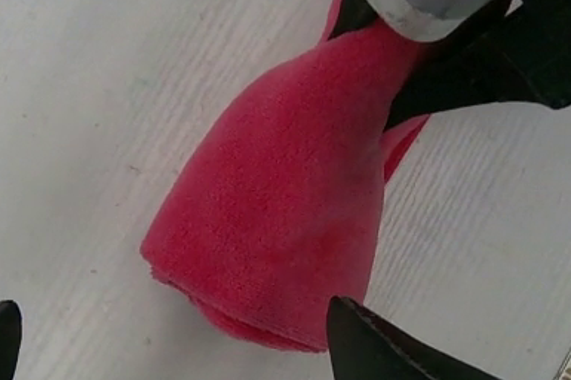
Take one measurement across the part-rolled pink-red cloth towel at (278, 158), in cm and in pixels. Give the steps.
Physical size ≈ 7.0 cm
Edges: (220, 118), (379, 227)
Apparent size = √((379 − 220)² + (227 − 118)²) = 193 px
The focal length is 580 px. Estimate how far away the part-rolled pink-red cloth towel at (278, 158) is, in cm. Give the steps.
Distance = focal length × physical size ÷ apparent size = 580 × 7.0 ÷ 193 = 21.0 cm
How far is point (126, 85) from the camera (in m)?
0.268
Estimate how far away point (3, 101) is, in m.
0.270
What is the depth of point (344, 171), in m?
0.194
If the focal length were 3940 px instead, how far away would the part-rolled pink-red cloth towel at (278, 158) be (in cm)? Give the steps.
Distance = focal length × physical size ÷ apparent size = 3940 × 7.0 ÷ 193 = 142.9 cm
